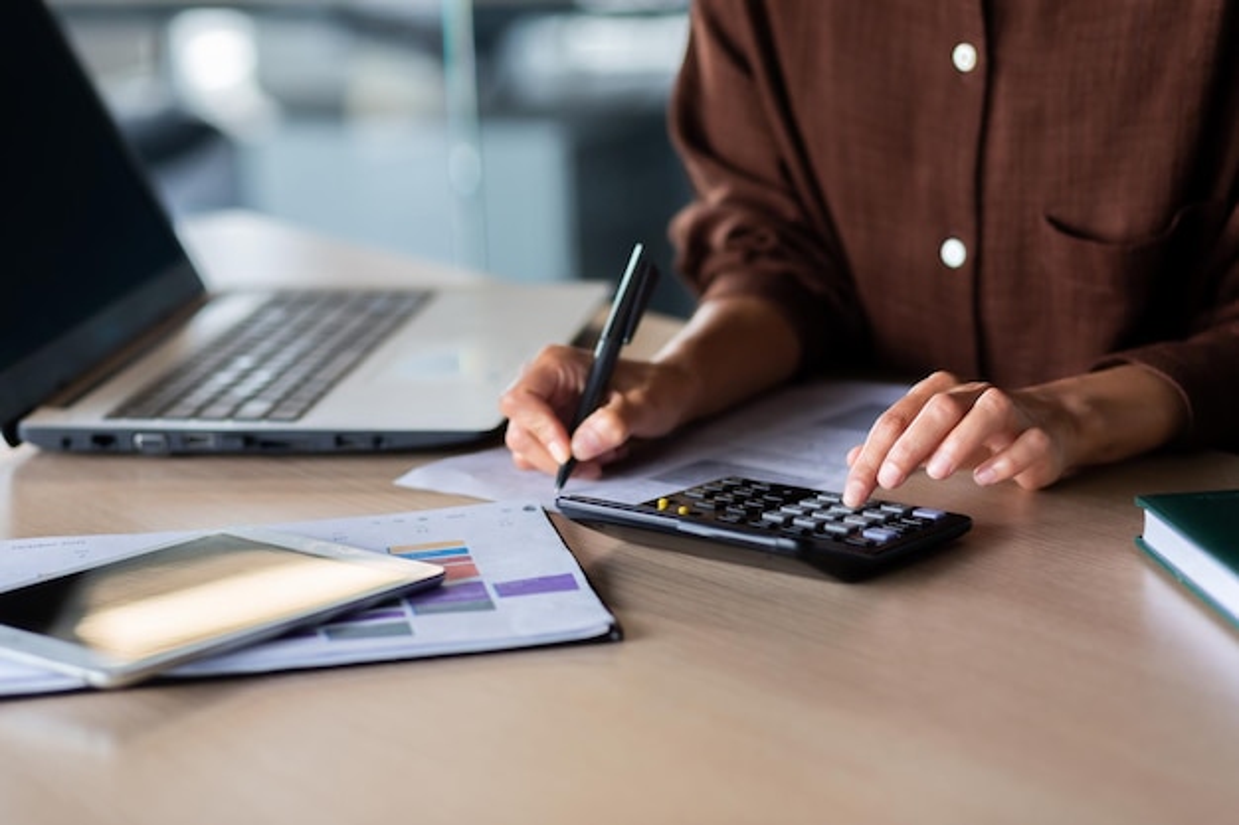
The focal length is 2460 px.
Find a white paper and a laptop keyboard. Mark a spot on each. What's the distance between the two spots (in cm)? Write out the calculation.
White paper: pixel (701, 454), depth ≈ 118.8 cm
Laptop keyboard: pixel (276, 359), depth ≈ 132.0 cm
Gap in the image plane ≈ 22.9 cm
Depth gap = 132.0 - 118.8 = 13.2 cm
Distance = sqrt(gap in the image plane^2 + depth gap^2) = sqrt(22.9^2 + 13.2^2) = 26.4 cm
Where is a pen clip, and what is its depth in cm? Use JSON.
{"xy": [632, 297], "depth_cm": 116.0}
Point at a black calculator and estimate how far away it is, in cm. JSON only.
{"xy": [786, 525], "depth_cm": 103.1}
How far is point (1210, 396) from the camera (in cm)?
117.0
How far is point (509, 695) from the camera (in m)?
0.94
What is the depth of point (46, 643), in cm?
94.9
